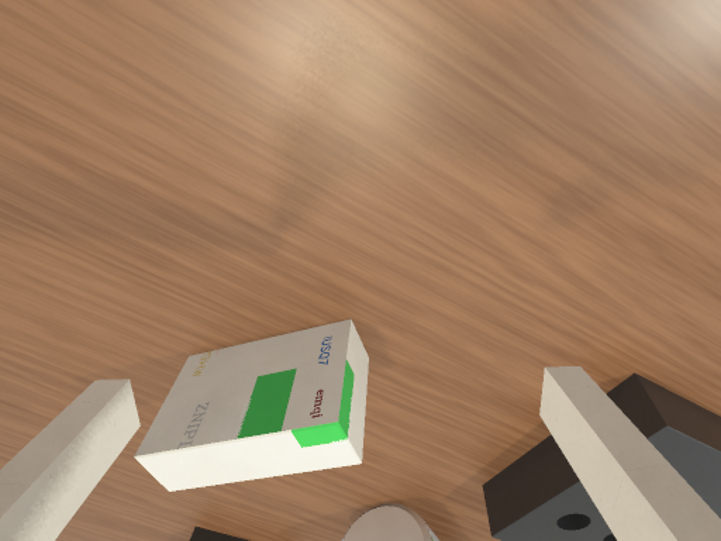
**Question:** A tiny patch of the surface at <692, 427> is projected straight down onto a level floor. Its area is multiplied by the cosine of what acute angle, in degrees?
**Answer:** 90

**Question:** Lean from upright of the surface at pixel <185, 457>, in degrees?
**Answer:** 88

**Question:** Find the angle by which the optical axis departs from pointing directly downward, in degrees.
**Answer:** 34

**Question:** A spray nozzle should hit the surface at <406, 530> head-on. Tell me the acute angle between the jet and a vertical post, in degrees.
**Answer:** 90

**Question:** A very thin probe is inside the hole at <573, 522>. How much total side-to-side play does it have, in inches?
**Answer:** 0.8

